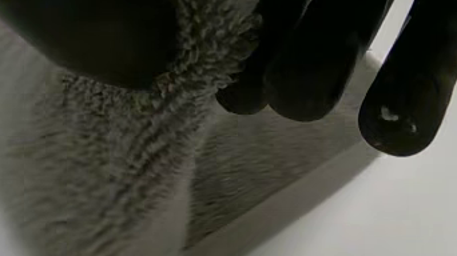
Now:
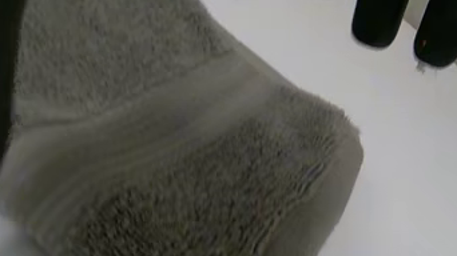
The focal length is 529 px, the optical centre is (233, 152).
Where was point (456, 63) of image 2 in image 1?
out of view
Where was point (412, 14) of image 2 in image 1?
out of view
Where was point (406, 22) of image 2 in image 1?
out of view
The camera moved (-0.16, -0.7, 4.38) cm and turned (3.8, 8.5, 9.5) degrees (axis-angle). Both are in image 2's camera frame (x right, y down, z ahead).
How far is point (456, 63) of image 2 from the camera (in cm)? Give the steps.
Same point in image 1: out of view, so can't triangulate
Estimated depth: about 59.9 cm
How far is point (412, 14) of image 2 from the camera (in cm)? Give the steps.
Same point in image 1: out of view, so can't triangulate
Estimated depth: about 59.8 cm
